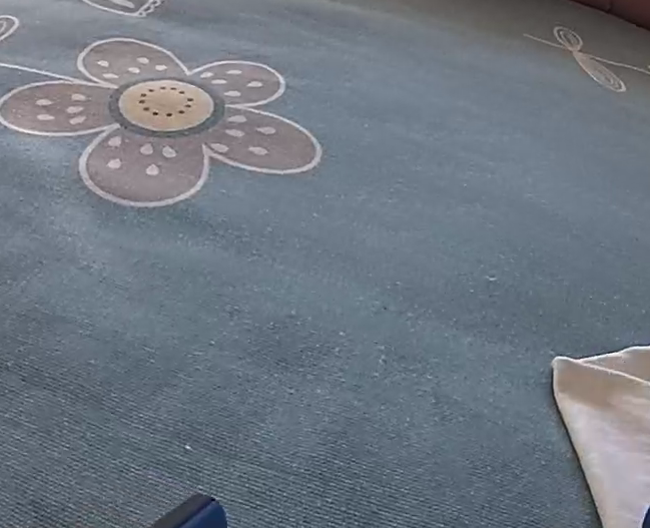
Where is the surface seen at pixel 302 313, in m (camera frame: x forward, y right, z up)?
(0.286, -0.009, -0.019)

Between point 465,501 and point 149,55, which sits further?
point 149,55

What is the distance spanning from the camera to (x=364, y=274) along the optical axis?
313mm

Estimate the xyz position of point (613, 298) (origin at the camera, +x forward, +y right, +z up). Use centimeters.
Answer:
(32.8, 13.3, -1.5)

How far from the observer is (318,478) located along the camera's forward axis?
228mm

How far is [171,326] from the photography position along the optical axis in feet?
0.886

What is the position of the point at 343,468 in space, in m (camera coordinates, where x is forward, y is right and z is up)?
(0.233, 0.005, -0.065)

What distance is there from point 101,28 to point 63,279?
24.7 centimetres

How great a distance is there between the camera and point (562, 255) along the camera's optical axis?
0.346 meters

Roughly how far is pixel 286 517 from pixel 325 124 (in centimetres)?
24.4

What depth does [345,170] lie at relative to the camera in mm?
373

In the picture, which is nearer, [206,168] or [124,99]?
[206,168]

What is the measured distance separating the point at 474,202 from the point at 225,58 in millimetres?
188

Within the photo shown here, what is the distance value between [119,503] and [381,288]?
143 mm

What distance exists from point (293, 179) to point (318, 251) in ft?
0.179

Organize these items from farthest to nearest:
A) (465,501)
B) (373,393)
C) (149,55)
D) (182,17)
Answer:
(182,17), (149,55), (373,393), (465,501)

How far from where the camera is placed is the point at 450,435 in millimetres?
251

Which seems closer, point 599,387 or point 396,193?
point 599,387

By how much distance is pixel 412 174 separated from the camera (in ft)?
1.245

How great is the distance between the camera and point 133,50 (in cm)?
44.4

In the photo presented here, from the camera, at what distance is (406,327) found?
0.291 m

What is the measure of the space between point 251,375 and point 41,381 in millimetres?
74

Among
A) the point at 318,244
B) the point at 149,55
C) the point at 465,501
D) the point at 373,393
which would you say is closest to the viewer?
the point at 465,501
